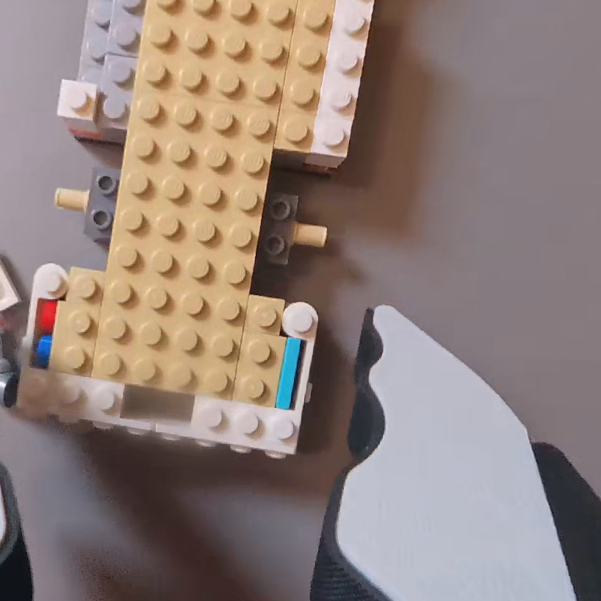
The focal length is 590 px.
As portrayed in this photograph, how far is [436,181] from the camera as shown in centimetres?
16.0

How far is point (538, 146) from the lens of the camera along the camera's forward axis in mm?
164

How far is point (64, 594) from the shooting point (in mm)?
142

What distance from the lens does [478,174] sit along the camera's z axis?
162 millimetres

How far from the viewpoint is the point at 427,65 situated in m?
0.160

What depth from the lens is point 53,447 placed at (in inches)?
5.59

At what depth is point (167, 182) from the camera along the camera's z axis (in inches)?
5.05

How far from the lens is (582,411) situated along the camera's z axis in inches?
6.49

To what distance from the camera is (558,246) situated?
165 millimetres
